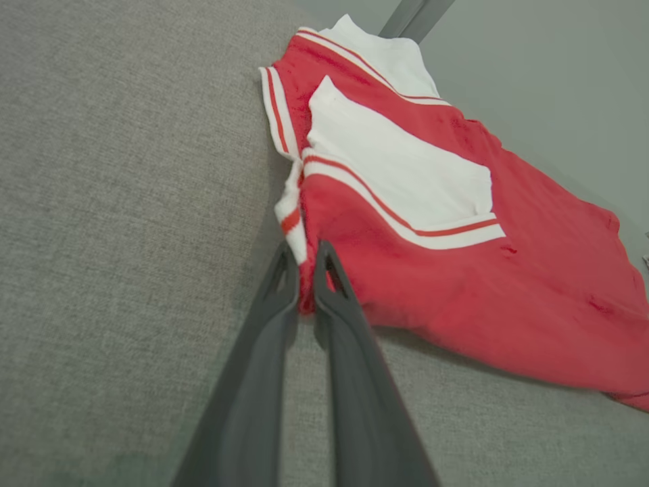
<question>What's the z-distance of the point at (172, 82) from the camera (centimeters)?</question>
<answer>16.1</answer>
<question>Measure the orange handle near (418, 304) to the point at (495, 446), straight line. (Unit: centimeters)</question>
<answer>Not found.</answer>
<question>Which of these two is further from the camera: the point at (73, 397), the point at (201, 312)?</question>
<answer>point at (201, 312)</answer>
